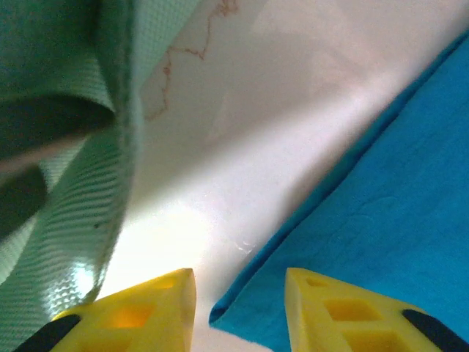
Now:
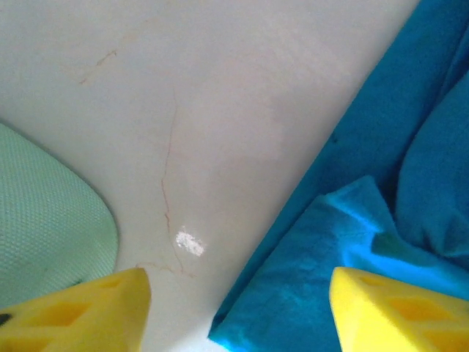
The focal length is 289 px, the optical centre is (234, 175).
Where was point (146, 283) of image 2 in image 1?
on the gripper
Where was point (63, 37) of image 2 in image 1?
out of view
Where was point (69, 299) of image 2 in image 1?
on the gripper
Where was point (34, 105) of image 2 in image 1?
out of view
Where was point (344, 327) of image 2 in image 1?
on the gripper
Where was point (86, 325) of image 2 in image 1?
on the gripper
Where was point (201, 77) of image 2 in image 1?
out of view
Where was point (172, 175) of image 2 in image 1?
out of view
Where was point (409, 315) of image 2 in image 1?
on the gripper
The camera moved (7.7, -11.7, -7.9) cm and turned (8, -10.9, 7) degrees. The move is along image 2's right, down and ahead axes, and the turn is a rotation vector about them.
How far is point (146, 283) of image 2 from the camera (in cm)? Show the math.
In image 1: it moves with the camera, so can't triangulate
Depth by eye: about 9.3 cm
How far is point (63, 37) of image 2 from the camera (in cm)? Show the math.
In image 1: out of view, so can't triangulate
Depth by eye: about 13.2 cm
